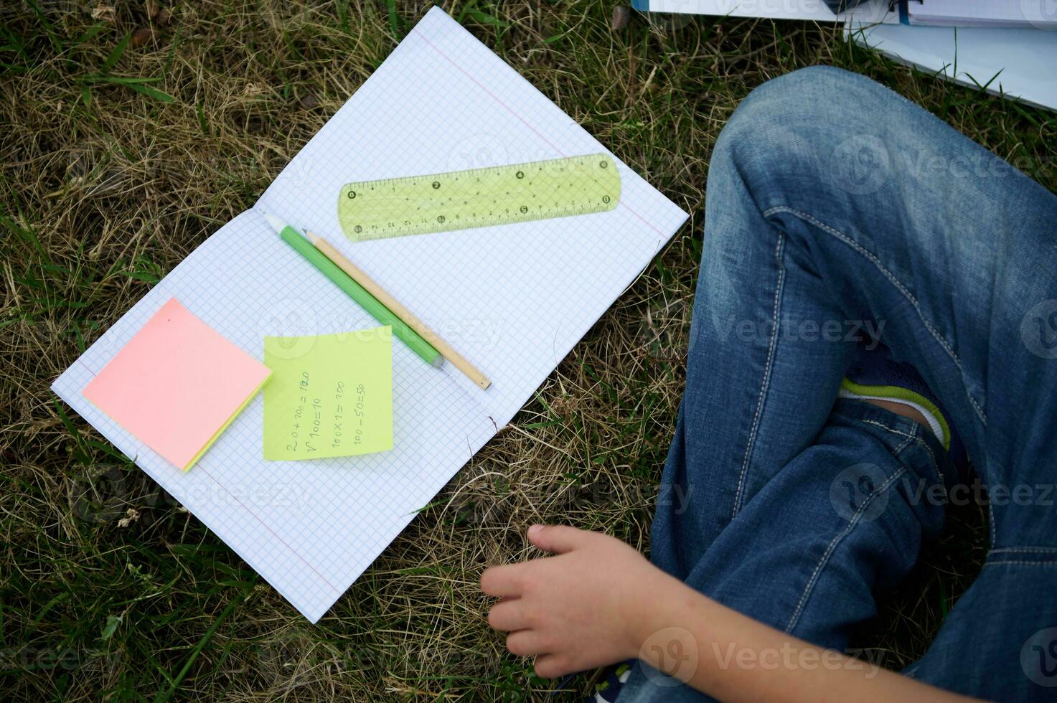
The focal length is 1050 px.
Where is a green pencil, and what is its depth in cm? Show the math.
Position in the image: (355, 291)
Endpoints: (264, 212), (442, 363)
Size in the image = √((442 - 264)² + (363 - 212)²) = 233 px
True size ≈ 13.9 cm
Depth = focal length · true size / size in the image = 1050 · 13.9 / 233 = 62.6 cm
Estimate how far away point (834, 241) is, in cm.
55.3
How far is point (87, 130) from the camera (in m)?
0.680
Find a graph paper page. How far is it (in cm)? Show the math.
Position in the image: (427, 272)
Endpoints: (221, 537), (549, 104)
Size in the image = √((549 - 221)² + (537 - 104)²) = 543 px
True size ≈ 32.9 cm
Depth = focal length · true size / size in the image = 1050 · 32.9 / 543 = 63.6 cm
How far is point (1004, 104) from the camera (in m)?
0.671
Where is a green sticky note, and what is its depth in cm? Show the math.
Position in the image: (329, 394)
Endpoints: (264, 443), (391, 348)
Size in the image = √((391 - 264)² + (443 - 348)²) = 159 px
True size ≈ 9.4 cm
Depth = focal length · true size / size in the image = 1050 · 9.4 / 159 = 62.1 cm
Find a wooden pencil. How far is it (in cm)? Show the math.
Position in the image: (397, 310)
Endpoints: (306, 232), (491, 384)
Size in the image = √((491 - 306)² + (384 - 232)²) = 239 px
True size ≈ 14.3 cm
Depth = focal length · true size / size in the image = 1050 · 14.3 / 239 = 62.8 cm
